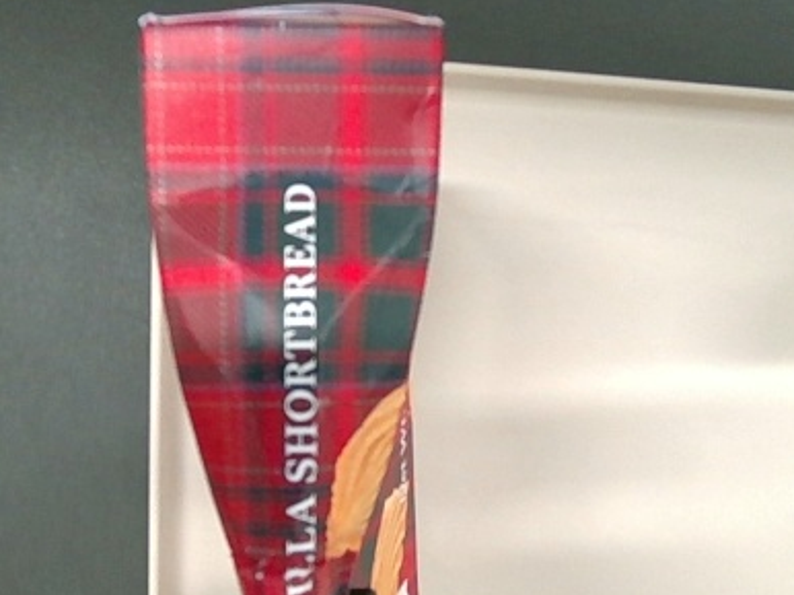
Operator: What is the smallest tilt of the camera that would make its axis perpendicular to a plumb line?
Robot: 78 degrees
